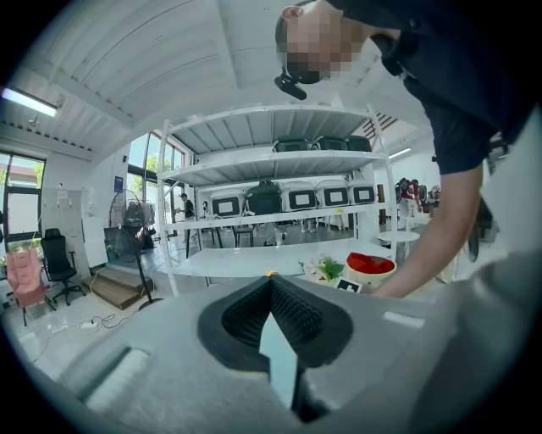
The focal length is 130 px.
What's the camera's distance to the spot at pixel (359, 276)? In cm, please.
about 33.2 cm

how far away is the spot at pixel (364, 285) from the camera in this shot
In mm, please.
about 318 mm

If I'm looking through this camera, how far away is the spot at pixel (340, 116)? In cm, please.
about 92.7 cm

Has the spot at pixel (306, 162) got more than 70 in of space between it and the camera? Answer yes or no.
no

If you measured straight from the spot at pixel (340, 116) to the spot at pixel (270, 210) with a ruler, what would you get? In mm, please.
about 1105 mm

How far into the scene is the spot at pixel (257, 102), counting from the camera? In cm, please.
about 146.2 cm

